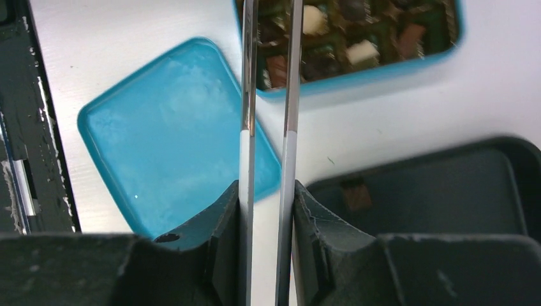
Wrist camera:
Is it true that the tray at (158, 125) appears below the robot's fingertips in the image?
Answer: no
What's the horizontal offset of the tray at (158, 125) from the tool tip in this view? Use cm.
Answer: left 12
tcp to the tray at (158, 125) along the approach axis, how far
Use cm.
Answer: 14
